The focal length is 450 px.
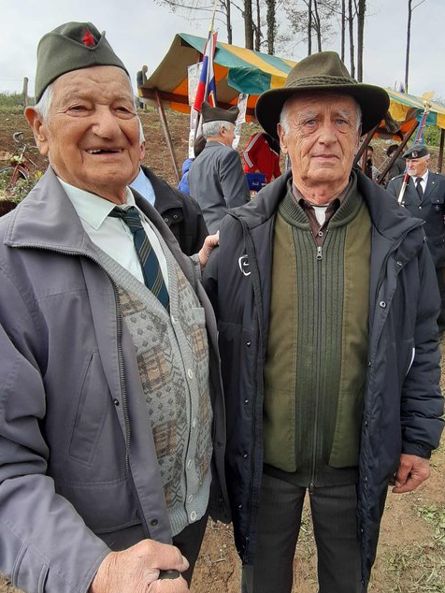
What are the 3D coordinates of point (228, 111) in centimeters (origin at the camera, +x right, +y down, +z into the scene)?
(7, -196, 465)

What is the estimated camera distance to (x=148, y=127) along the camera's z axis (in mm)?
16341

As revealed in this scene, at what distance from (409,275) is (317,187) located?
0.47 meters

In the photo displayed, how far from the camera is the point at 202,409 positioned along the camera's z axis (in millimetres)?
1426

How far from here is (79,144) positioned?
47.7 inches

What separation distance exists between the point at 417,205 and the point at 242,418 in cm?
463

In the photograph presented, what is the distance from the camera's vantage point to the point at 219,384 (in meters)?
1.56

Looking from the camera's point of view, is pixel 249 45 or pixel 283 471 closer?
pixel 283 471

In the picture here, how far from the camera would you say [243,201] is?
416 cm

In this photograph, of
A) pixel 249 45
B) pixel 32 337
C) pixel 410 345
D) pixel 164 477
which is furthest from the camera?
pixel 249 45

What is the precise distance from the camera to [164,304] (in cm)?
130

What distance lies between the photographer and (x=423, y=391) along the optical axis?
5.64ft

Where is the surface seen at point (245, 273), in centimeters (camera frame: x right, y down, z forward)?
(9, -9, 164)

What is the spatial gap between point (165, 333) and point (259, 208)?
0.70 metres

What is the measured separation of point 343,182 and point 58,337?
1.14 meters

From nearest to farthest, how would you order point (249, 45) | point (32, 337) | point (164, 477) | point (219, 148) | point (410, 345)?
point (32, 337) < point (164, 477) < point (410, 345) < point (219, 148) < point (249, 45)

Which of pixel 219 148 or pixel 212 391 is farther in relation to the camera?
pixel 219 148

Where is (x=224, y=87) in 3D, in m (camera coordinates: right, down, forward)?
(0.04, -3.45, 7.22)

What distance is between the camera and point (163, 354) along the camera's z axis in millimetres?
1253

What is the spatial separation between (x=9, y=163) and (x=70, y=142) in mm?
11929

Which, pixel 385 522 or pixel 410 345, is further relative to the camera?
pixel 385 522

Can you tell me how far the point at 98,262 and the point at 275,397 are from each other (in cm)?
91

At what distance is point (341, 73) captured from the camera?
1.63 meters
